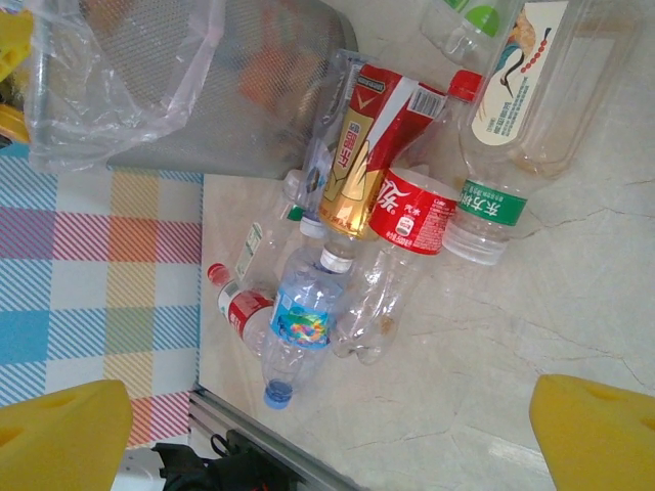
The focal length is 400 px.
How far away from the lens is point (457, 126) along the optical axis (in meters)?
0.297

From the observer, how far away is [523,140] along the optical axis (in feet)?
0.723

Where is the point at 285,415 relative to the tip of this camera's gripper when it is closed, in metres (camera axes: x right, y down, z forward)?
(-0.050, 0.183, 0.424)

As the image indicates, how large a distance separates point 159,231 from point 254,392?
0.405 metres

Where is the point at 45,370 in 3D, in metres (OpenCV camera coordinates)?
(-0.477, 0.213, 0.685)

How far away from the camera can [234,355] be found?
0.652 m

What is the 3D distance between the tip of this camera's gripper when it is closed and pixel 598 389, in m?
0.056

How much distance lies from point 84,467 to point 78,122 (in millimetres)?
305

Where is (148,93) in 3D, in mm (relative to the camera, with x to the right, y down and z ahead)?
(-137, -121, 315)

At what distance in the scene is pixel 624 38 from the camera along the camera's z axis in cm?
23.2

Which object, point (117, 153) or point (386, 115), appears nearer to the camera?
point (386, 115)

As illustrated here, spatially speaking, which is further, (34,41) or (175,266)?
(175,266)

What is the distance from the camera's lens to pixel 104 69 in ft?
0.985

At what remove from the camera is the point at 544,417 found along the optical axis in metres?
0.088

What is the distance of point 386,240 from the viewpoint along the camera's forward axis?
0.980ft

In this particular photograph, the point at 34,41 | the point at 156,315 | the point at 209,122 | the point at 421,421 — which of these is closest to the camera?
the point at 34,41

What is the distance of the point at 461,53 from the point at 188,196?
2.298ft

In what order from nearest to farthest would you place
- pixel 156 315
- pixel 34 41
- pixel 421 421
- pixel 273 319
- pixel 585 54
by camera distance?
1. pixel 585 54
2. pixel 34 41
3. pixel 421 421
4. pixel 273 319
5. pixel 156 315

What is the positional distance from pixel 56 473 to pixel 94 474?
1.3 centimetres

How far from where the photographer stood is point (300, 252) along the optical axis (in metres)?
0.407

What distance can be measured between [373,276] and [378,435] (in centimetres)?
16.4

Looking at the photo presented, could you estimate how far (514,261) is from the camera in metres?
0.279

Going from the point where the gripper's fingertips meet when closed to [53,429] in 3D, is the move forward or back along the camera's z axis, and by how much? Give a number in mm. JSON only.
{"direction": "back", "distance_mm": 24}

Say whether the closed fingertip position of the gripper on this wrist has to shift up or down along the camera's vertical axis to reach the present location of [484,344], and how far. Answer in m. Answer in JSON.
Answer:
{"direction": "down", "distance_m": 0.037}

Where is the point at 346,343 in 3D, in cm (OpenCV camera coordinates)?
(2.0, 8.2, 34.3)

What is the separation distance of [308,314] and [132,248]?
0.543 metres
